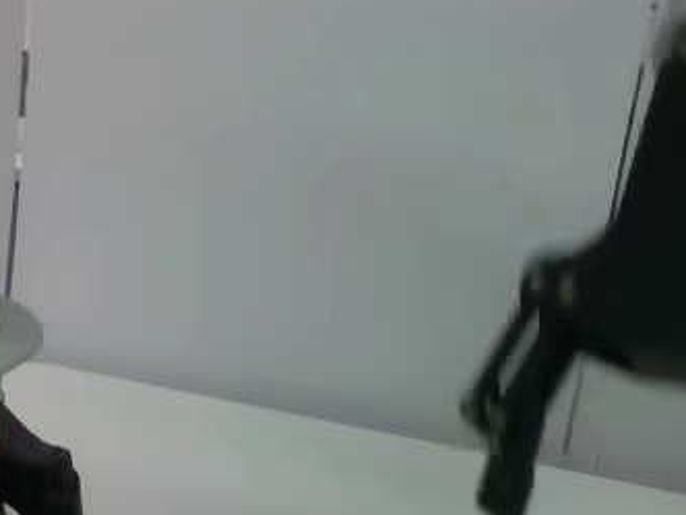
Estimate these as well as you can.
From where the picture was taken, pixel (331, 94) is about 80.0 centimeters away.
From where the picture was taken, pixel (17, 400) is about 78.8 centimeters away.
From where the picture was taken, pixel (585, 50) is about 76.9 centimeters away.
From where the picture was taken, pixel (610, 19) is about 76.3 centimeters away.
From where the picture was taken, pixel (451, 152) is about 79.5 centimeters away.
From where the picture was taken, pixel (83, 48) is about 81.9 centimeters away.
